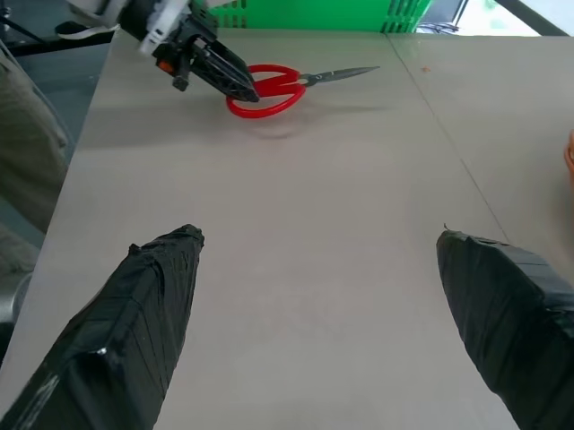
Depth-wise, which is further back, pixel 531,238 or pixel 324,126?
That's pixel 324,126.
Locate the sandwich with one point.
I don't see a sandwich.
camera to the scissors longer than camera to pixel 456,186?
yes
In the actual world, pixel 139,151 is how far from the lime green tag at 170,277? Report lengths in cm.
There isn't a lime green tag in this view.
